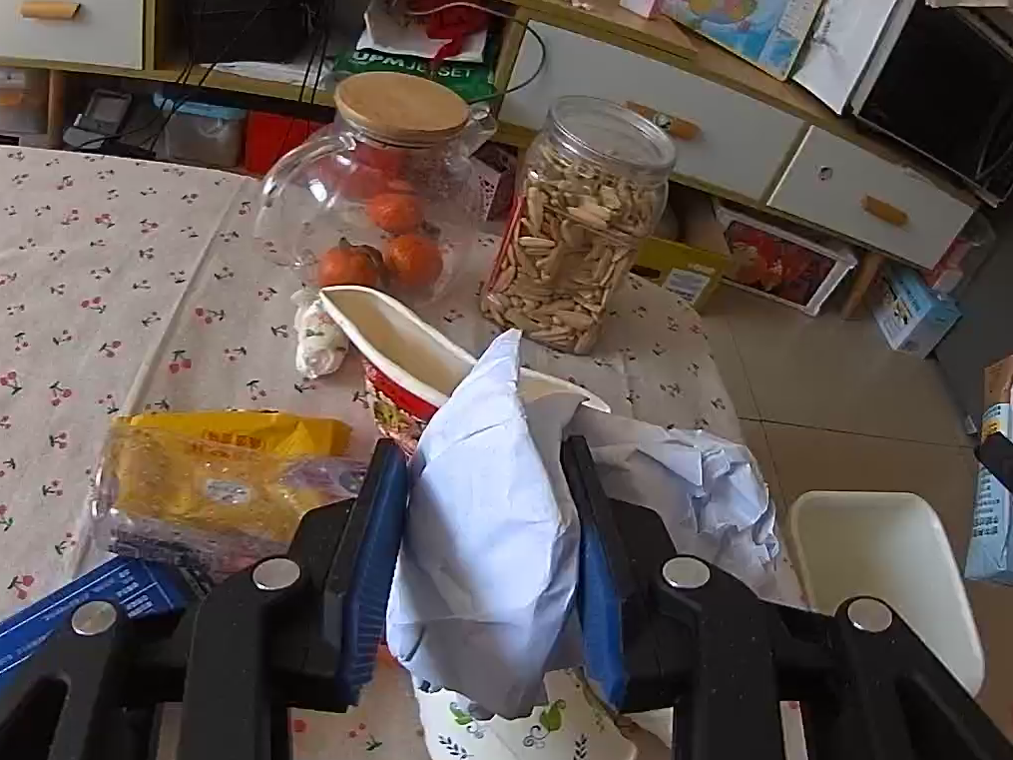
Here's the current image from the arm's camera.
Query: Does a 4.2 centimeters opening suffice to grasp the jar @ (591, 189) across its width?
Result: no
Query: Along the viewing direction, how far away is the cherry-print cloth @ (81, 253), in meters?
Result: 0.361 meters.
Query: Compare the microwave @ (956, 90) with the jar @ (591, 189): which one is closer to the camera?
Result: The jar, I think.
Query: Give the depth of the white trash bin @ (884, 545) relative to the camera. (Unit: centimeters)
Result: 50.6 centimeters, roughly.
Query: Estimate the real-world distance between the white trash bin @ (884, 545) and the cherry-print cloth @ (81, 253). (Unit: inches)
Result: About 30.2 inches, straight-line.
